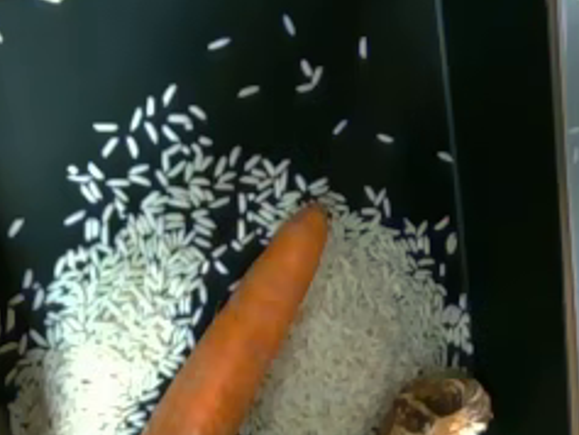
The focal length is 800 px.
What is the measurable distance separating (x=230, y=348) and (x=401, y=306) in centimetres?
7.3

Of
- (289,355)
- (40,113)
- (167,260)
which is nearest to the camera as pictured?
(40,113)

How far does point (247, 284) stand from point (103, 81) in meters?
0.073

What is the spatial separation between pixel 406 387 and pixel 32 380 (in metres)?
0.131

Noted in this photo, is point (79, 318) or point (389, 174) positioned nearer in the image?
point (79, 318)

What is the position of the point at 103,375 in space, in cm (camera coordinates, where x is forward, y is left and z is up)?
(23.7, 5.7, -4.8)

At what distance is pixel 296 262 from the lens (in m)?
0.246

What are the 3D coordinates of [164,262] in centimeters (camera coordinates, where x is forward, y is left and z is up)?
(24.1, 3.8, -1.4)

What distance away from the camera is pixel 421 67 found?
0.274 meters

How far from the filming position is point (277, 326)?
0.245 metres

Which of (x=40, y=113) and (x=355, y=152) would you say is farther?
(x=355, y=152)

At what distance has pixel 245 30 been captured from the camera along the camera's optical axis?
24.4 cm

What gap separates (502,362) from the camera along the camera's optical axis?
0.293 m

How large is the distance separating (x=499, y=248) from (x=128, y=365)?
0.135 m

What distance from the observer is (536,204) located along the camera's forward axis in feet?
0.868

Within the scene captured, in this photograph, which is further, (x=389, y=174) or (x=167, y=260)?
(x=389, y=174)

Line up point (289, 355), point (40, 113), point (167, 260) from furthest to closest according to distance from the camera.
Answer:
1. point (289, 355)
2. point (167, 260)
3. point (40, 113)

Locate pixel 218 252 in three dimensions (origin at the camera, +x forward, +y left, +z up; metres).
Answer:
(0.248, 0.022, -0.011)

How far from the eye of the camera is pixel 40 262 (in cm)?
22.6

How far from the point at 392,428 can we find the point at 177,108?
0.132m

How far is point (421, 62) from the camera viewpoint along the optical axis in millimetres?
273

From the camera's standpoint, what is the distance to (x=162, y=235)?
0.787ft

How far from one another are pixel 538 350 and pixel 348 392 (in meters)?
0.068
